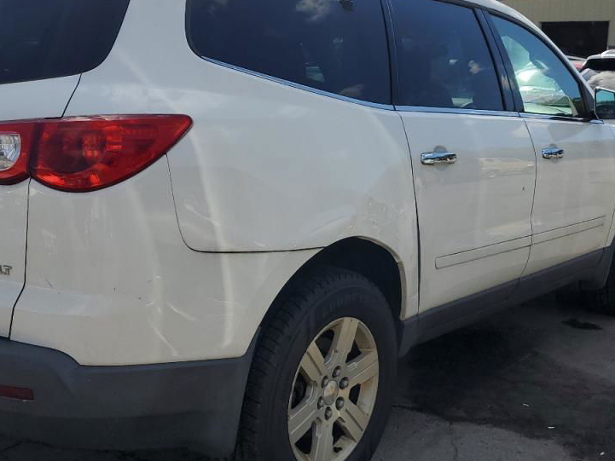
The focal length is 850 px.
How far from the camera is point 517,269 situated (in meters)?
4.10

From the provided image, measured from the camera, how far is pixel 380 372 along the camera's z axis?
3.21 meters

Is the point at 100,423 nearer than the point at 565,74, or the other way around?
the point at 100,423

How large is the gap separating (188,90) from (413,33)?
142 centimetres

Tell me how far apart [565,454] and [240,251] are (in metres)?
1.92

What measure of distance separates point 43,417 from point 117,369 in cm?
25

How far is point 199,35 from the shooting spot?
8.46ft

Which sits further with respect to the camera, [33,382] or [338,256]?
[338,256]

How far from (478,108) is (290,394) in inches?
67.8

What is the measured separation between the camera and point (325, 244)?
2.77 meters

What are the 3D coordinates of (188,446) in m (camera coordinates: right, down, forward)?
(-0.36, 0.66, 2.59)

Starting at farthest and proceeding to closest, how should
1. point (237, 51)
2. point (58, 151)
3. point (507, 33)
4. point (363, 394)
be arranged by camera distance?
point (507, 33)
point (363, 394)
point (237, 51)
point (58, 151)

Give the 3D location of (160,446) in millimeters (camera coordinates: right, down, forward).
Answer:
(-440, 648, 2540)

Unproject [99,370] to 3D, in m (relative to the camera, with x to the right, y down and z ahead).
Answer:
(-0.57, 0.38, 2.30)

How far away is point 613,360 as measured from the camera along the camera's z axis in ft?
16.0

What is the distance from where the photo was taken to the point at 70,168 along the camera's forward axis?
7.31 feet

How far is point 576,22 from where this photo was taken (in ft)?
111

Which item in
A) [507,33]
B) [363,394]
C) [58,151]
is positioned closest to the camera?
[58,151]

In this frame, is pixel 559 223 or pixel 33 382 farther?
pixel 559 223

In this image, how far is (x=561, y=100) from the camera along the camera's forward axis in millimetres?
4625

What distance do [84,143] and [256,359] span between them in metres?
0.87

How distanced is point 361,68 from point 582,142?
6.32 ft

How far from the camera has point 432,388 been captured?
429cm
